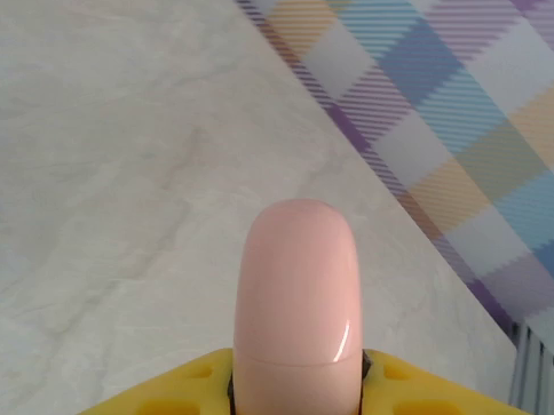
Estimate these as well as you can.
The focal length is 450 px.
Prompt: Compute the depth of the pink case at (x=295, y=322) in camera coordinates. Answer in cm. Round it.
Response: 6 cm.

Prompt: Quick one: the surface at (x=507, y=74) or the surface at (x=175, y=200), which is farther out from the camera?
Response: The surface at (x=507, y=74).

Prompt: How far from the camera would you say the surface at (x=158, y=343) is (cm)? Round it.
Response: 31 cm.

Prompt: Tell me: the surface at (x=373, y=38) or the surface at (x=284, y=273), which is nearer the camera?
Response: The surface at (x=284, y=273).

